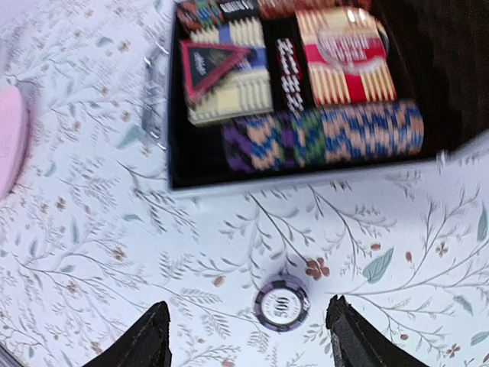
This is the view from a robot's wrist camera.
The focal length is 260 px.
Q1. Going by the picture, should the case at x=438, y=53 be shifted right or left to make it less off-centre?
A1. left

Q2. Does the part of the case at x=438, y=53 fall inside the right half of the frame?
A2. yes

